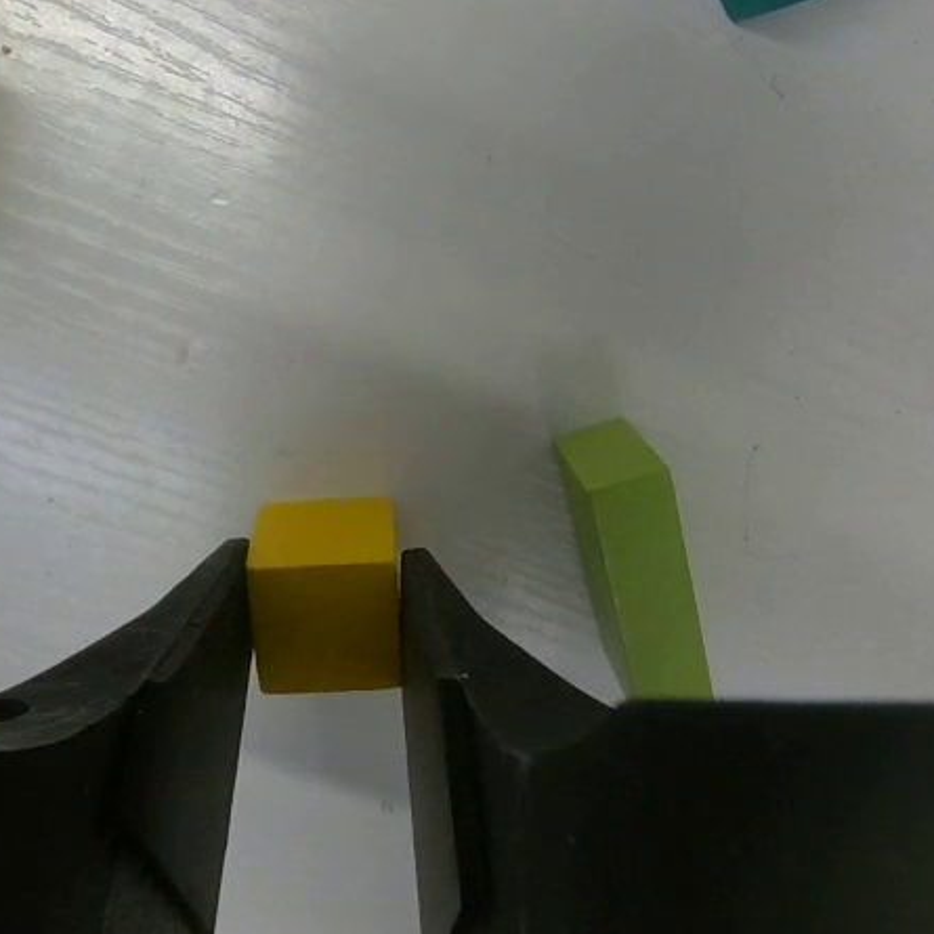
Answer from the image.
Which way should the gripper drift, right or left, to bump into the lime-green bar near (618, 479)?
right
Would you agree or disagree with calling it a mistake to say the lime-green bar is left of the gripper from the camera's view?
agree
